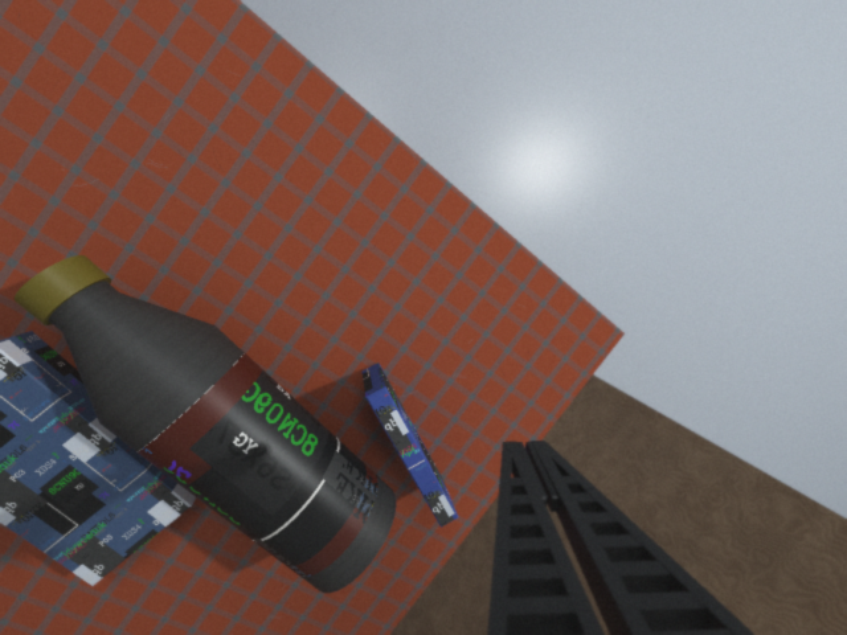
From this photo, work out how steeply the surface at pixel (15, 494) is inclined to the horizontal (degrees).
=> 0
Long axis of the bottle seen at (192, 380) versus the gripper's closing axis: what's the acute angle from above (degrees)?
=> 51
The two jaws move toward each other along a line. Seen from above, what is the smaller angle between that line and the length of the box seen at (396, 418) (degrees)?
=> 65
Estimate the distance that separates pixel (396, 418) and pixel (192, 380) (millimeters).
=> 92
